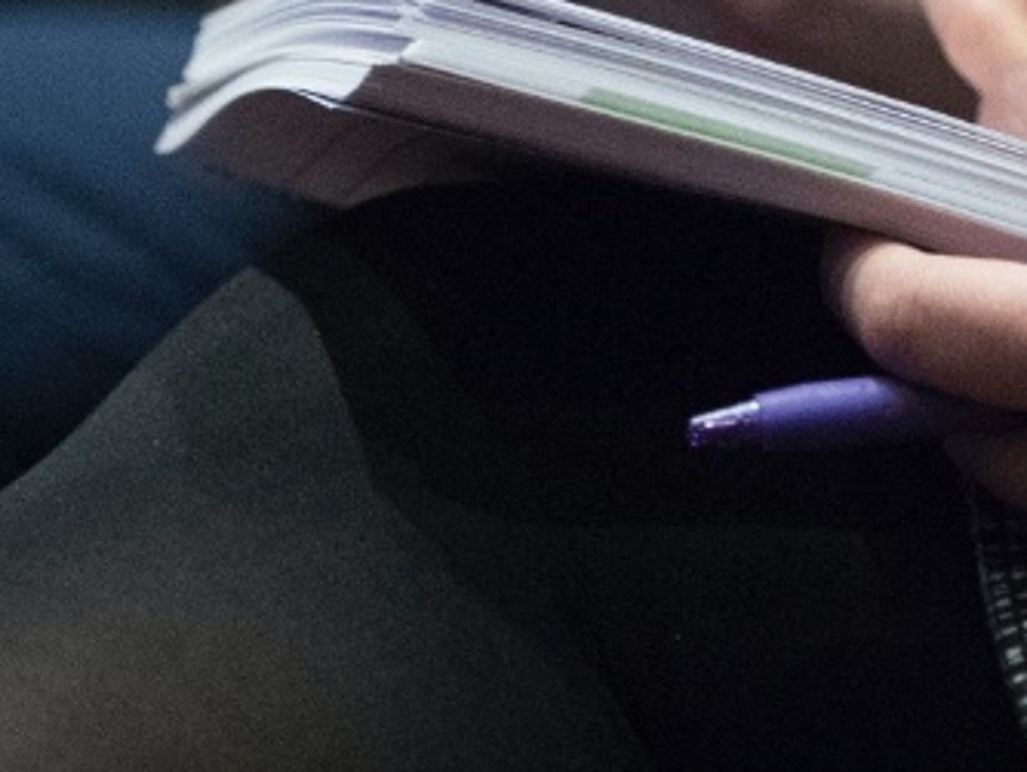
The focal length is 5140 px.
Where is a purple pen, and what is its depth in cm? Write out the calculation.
Location: (834, 416)
Endpoints: (690, 429), (1003, 413)
Size in the image = √((1003 - 690)² + (429 - 413)²) = 313 px
Physical size ≈ 3.8 cm
Distance from the camera = focal length · physical size / size in the image = 5140 · 3.8 / 313 = 62.4 cm
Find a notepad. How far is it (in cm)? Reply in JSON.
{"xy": [708, 127], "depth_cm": 60.1}
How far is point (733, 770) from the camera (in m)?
0.63
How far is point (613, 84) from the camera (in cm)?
60.1
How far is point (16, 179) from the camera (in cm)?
79.8
